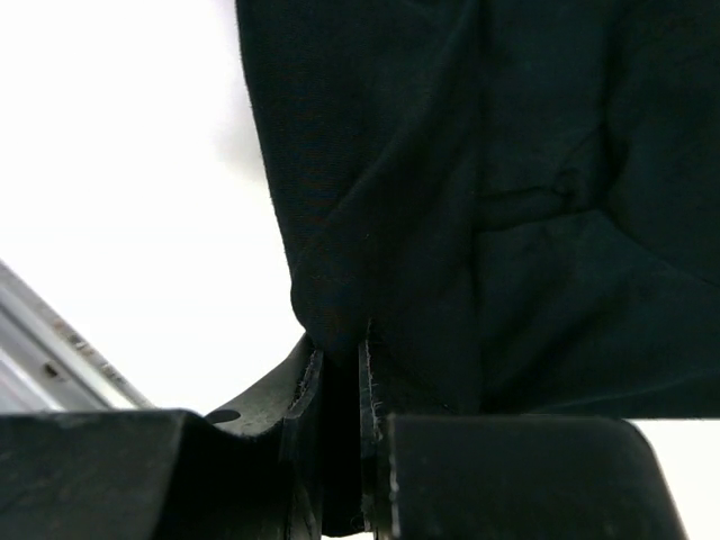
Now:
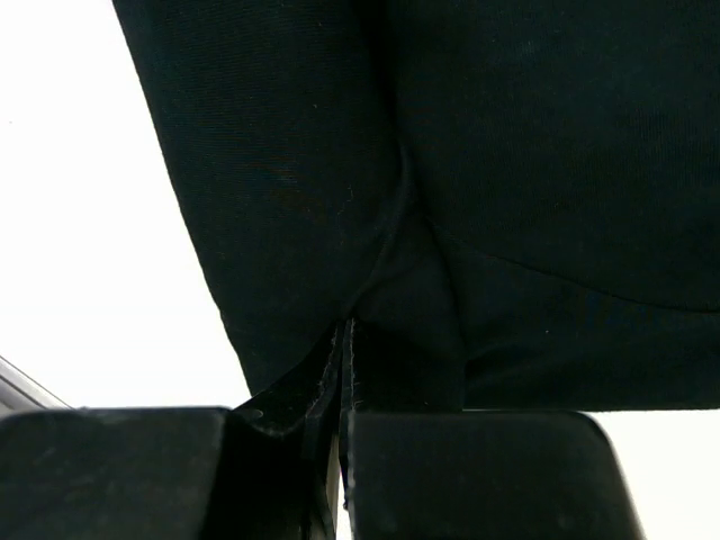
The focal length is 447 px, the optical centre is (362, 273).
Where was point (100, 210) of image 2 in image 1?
[263, 228]
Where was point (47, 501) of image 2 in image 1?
on the gripper
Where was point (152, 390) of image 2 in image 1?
hidden
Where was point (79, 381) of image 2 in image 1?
[193, 383]
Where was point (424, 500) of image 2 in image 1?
on the gripper
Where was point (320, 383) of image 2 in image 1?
on the gripper
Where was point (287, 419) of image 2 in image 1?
on the gripper
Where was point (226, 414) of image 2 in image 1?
on the gripper
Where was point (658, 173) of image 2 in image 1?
out of view
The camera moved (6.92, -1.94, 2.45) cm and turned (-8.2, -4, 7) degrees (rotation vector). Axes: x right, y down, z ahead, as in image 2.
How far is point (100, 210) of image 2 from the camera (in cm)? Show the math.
In image 1: (263, 228)
Lens distortion: small
With the camera's turn undone = (263, 228) rotated by (8.2, 4, -7) degrees = (285, 174)
Shift in x = 285 − 100 = 185 px
Pixels from centre = 285 − 362 = -77 px
Depth = (focal length × move right − pixels from centre × move ahead) ÷ shift = (447 × 6.92 − (-77) × 2.45) ÷ 185 = (3093.24 − (-188.65)) ÷ 185 = 3281.89 ÷ 185 = 17.7 cm
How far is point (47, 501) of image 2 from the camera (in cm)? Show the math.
In image 1: it moves with the camera, so can't triangulate
Depth by eye ≈ 3.0 cm
